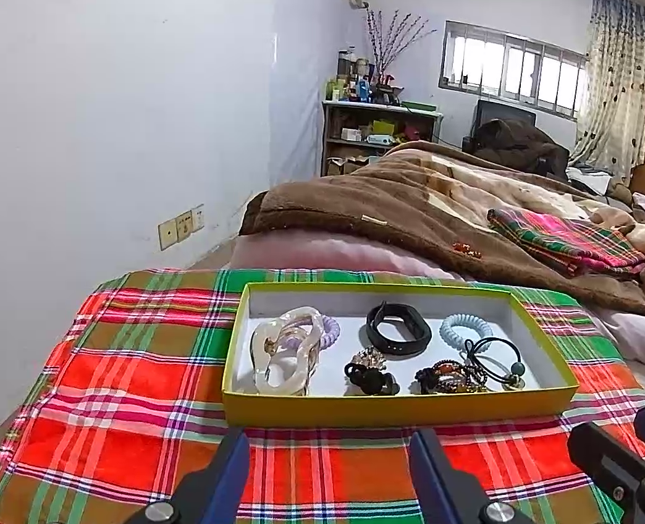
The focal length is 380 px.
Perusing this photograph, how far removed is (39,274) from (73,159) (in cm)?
30.7

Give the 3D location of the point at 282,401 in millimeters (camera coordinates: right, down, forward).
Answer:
(-26, 88, 228)

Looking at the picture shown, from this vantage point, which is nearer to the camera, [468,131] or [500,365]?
[500,365]

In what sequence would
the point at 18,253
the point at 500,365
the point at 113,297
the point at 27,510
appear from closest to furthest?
1. the point at 27,510
2. the point at 500,365
3. the point at 113,297
4. the point at 18,253

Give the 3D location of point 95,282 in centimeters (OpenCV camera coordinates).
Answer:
(-65.8, 2.9, 96.7)

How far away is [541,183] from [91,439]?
192.2 cm

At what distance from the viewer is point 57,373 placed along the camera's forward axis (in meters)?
0.268

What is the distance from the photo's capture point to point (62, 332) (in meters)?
0.855

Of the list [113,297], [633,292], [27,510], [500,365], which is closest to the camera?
[27,510]

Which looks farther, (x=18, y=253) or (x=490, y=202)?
(x=490, y=202)

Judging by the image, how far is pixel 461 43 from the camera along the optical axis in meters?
2.308

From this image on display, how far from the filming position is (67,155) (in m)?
0.798

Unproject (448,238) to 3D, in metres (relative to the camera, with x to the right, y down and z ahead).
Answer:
(0.231, -0.049, 0.676)

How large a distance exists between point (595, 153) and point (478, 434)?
2.744 m

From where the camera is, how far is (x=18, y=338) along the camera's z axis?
0.715 m

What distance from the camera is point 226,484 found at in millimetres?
86

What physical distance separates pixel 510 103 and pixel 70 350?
2844 millimetres

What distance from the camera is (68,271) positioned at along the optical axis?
0.868 m

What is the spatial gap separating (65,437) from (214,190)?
1.344 metres

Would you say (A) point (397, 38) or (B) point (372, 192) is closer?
(B) point (372, 192)

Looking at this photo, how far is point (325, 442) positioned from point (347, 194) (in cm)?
50.5

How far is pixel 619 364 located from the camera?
0.318 metres

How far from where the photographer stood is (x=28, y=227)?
72.5cm
